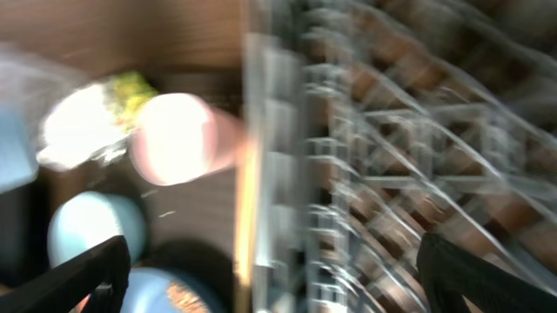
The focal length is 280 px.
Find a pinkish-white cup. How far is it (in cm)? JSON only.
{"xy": [188, 136], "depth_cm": 23.4}
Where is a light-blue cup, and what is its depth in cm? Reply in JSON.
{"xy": [97, 216], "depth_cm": 37.3}
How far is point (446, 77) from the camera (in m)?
0.223
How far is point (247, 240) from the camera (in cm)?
30.2
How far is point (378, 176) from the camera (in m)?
0.244
